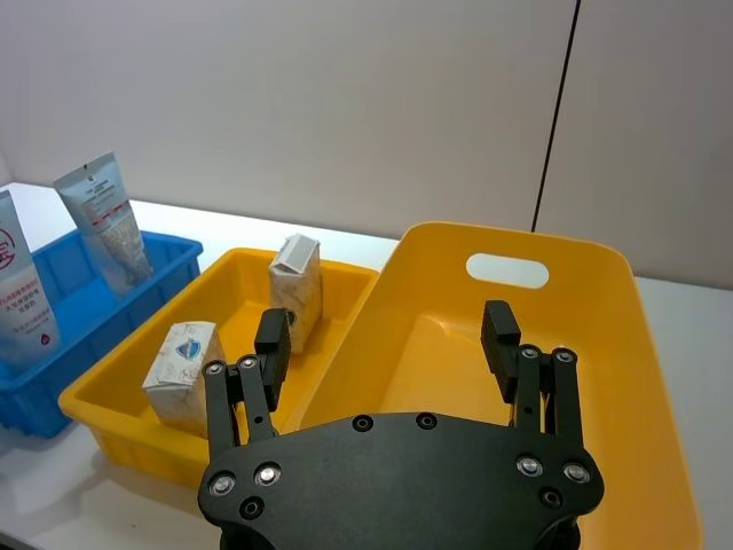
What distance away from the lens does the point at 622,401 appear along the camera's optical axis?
325 mm

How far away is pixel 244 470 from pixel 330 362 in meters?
0.172

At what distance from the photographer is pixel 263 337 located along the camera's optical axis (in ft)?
0.552

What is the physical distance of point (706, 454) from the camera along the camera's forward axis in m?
0.352

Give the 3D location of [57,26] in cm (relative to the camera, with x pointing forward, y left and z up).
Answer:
(63.2, 44.0, 35.0)

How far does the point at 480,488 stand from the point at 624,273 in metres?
0.333

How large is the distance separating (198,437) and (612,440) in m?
0.297

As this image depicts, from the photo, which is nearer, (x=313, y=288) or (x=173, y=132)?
(x=313, y=288)

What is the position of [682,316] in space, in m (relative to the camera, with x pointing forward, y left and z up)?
(0.479, -0.337, -0.046)

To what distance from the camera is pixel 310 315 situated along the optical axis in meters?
0.448

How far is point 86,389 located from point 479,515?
1.111 feet

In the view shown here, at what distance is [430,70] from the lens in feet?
1.651

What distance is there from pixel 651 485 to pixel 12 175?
42.69 inches

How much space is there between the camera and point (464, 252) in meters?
0.452

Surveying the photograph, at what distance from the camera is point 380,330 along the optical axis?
38.9 cm

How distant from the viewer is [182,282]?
506mm

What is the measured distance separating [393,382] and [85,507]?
261 mm

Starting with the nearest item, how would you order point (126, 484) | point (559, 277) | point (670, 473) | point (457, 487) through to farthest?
point (457, 487), point (670, 473), point (126, 484), point (559, 277)

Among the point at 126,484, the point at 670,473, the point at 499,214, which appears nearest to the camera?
the point at 670,473

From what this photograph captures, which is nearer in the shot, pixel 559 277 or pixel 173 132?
pixel 559 277

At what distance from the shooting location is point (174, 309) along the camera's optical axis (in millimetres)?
423

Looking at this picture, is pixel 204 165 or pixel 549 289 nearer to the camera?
pixel 549 289

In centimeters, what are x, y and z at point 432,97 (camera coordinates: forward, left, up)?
(51.9, -7.4, 20.3)
